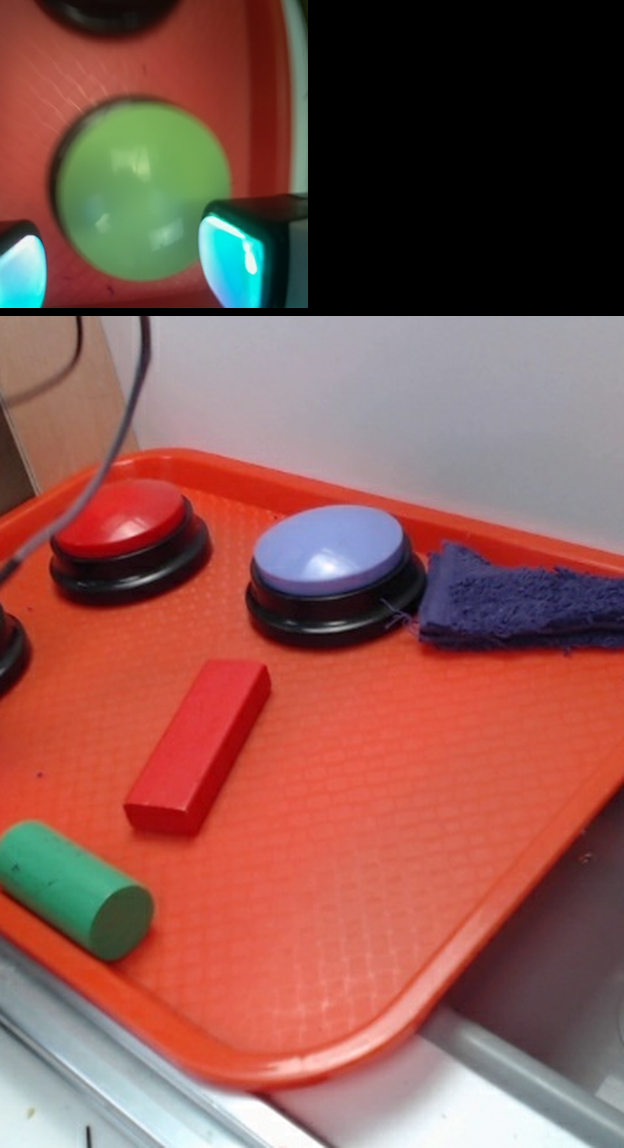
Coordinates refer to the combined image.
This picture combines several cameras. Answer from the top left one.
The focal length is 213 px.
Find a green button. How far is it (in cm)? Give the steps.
Location: (141, 193)
Edge pixels: (96, 267), (175, 106)
Apparent size = √((175 - 96)² + (267 - 106)²) = 179 px
Actual size ≈ 6.9 cm
Distance from the camera = focal length · actual size / apparent size = 213 · 6.9 / 179 = 8.2 cm
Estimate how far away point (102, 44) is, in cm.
10.5
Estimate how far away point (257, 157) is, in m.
0.119
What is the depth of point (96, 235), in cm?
7.8
